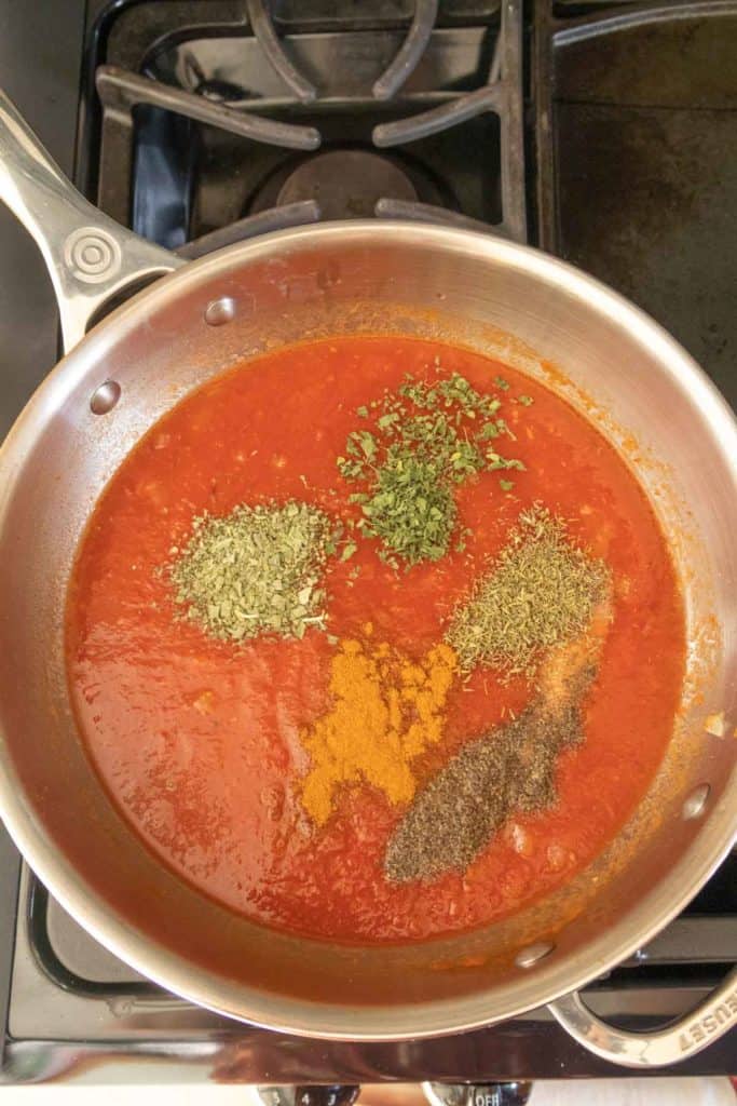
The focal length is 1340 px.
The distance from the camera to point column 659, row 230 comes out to 567 mm.
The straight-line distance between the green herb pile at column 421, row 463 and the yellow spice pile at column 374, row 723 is 112 mm.
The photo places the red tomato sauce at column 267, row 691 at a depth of 536 mm.
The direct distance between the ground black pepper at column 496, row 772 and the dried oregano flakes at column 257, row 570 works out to 125 mm.
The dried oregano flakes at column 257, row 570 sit 542 mm from the camera.
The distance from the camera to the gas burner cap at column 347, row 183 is 573 mm.
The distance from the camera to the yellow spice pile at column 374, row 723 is 525 mm.
